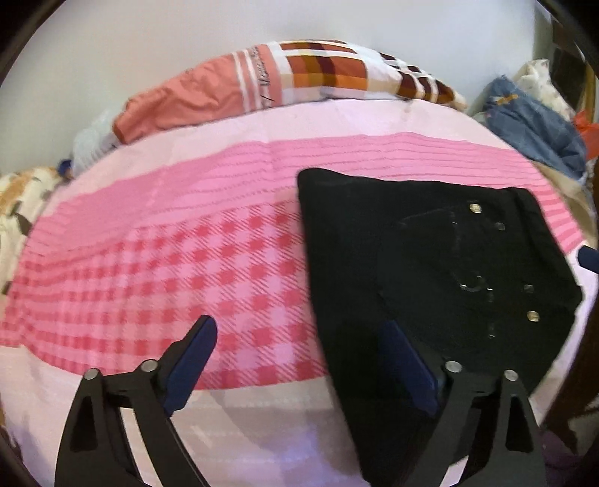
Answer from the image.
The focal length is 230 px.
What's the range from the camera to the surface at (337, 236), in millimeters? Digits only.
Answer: 162
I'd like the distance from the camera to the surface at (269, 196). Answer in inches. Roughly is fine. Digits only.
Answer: 9
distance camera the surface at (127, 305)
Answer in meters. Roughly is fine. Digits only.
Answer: 0.16
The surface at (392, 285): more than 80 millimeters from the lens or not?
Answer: yes
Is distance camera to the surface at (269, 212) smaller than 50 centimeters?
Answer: yes
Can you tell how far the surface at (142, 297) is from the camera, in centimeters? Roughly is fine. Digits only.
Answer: 17
